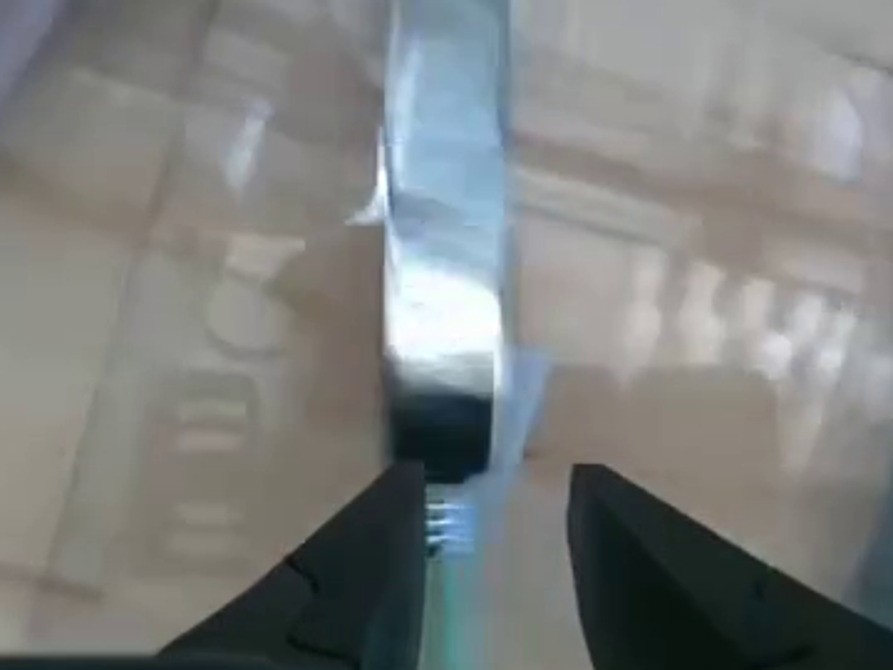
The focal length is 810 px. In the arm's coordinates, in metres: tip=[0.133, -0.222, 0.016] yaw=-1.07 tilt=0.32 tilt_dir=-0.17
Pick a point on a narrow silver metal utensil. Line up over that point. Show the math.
Narrow silver metal utensil: at (445, 232)
Going straight down, the gripper lands at: (490, 481)
Gap right in the picture ≈ -0.007 m
Gap up in the picture ≈ 0.036 m
Picture right, in the arm's axes = (cos(yaw), sin(yaw)) = (cos(-1.07), sin(-1.07)) = (0.480, -0.877)
Picture up, in the arm's axes = (-sin(yaw), cos(yaw)) = (0.877, 0.480)
Move = gap right * picture right + gap up * picture up = -0.007 * (0.480, -0.877) + 0.036 * (0.877, 0.480) = (0.028, 0.023) m
Target = tip + move = (0.133, -0.222) + (0.028, 0.023) = (0.161, -0.199) m
Length of the move = sqrt(0.028^2 + 0.023^2) = 0.036 m
Lined up to begin with (within 0.02 m)? 0.036 >= 0.02, so no
